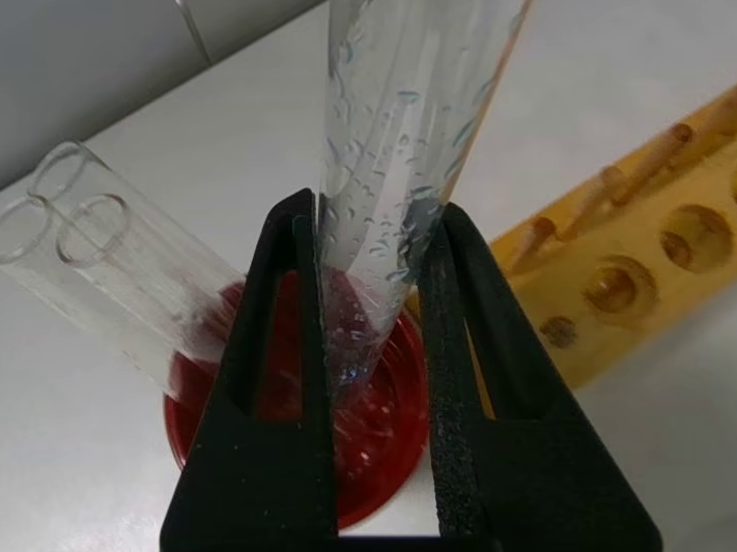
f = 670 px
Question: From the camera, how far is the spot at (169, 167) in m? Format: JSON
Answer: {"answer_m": 0.320}

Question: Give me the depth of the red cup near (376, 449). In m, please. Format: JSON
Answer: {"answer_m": 0.210}

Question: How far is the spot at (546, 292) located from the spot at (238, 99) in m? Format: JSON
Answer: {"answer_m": 0.192}

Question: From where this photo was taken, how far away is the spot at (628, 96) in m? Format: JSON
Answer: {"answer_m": 0.324}

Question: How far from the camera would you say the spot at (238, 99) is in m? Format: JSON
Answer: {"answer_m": 0.329}

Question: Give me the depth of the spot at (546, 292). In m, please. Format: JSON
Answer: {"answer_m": 0.211}

